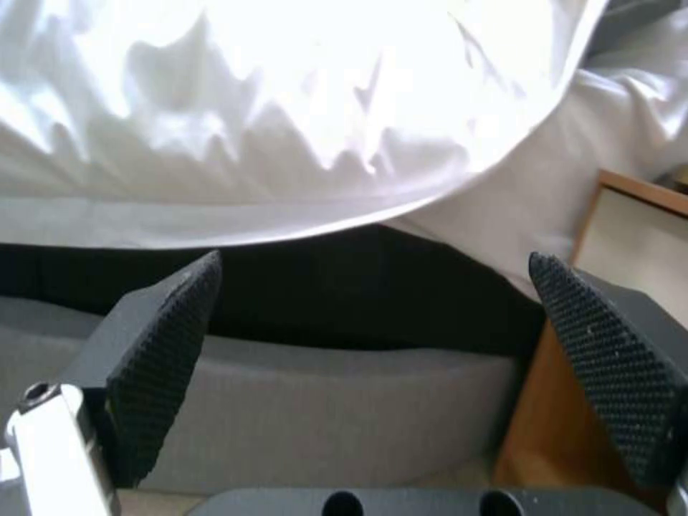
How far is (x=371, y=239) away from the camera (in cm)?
36.4

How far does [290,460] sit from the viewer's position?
41.6 centimetres

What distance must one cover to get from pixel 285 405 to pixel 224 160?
0.685ft

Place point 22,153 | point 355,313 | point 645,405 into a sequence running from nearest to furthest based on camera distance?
point 645,405 → point 22,153 → point 355,313

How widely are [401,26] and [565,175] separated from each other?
21.9 cm

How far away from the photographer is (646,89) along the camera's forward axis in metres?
0.350

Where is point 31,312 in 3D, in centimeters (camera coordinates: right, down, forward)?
(-31.4, 4.0, 34.3)

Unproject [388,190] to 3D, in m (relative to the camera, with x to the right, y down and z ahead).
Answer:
(0.036, -0.044, 0.302)

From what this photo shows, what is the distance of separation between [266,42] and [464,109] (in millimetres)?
169

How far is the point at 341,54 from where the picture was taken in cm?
29.3

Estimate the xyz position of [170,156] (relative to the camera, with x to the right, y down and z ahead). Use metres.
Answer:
(-0.145, -0.063, 0.286)

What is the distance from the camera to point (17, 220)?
0.980 feet

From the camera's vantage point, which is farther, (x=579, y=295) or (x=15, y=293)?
(x=15, y=293)

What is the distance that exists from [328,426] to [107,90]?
1.075 feet

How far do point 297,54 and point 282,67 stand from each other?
0.015 m

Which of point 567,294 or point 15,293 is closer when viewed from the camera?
point 567,294

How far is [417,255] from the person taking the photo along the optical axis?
0.382 metres

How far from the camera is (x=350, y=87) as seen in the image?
0.961ft

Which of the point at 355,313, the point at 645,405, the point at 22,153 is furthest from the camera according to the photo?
the point at 355,313

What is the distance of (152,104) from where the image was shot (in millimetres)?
276

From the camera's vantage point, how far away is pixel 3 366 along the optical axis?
33.9cm

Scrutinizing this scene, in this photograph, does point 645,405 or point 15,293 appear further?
point 15,293

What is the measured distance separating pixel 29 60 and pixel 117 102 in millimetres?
65
